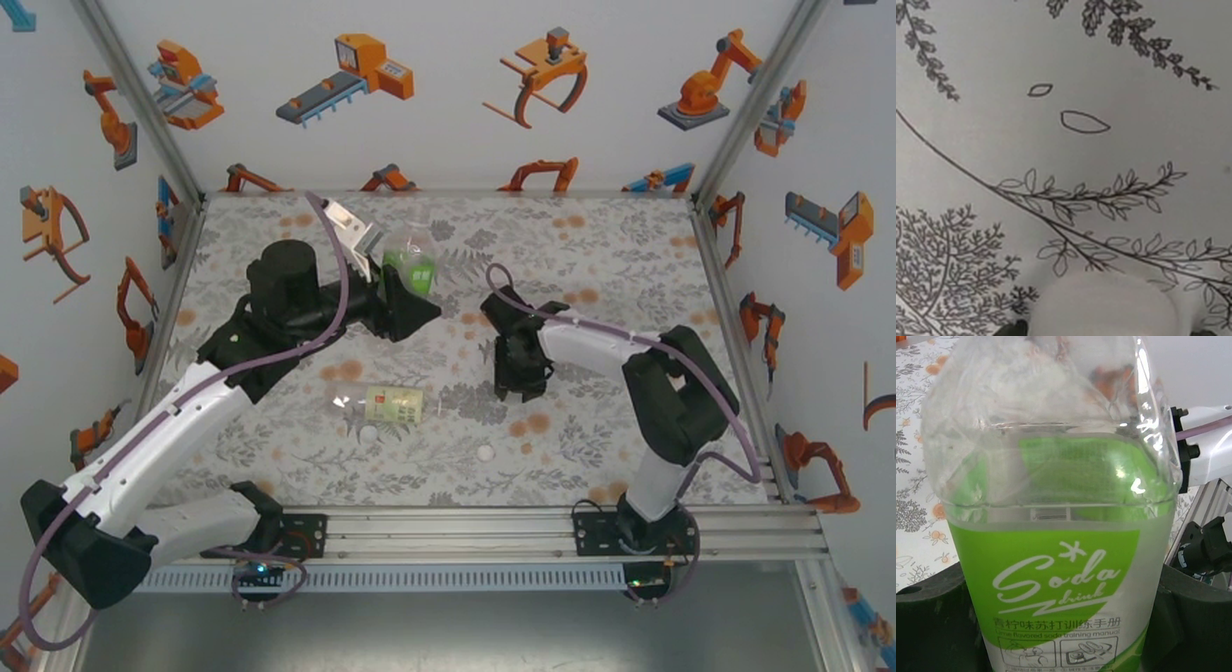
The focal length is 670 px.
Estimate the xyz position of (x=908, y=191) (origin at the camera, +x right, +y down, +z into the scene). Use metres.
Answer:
(-0.029, 0.005, 0.131)

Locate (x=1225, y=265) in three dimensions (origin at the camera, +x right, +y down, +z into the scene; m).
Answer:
(0.032, 0.019, 0.131)

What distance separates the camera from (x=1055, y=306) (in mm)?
138

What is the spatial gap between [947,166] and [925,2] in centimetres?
3.0

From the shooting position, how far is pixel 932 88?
11.9cm

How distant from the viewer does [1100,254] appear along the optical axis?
134mm

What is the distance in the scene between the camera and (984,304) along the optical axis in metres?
0.145

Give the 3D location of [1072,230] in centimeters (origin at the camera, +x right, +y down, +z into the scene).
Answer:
(0.2, 1.3, 13.1)

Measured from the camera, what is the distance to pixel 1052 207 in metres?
0.129

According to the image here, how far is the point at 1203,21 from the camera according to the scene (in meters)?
0.106

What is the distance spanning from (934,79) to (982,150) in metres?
0.015

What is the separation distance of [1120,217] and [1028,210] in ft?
0.058

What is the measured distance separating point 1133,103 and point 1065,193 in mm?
23

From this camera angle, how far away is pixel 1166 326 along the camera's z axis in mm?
135

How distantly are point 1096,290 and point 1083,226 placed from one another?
15 mm

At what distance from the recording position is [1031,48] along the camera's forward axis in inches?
4.42

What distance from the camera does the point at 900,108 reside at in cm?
12.1

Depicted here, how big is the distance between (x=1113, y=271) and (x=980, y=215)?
0.029 m
